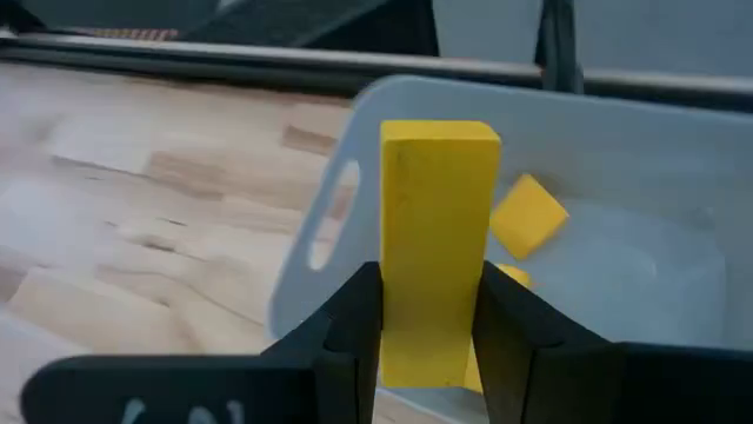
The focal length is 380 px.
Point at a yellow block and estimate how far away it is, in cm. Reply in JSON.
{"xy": [440, 153], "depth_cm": 8.0}
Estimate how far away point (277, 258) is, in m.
0.256
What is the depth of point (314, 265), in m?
0.247
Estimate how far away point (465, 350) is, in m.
0.099
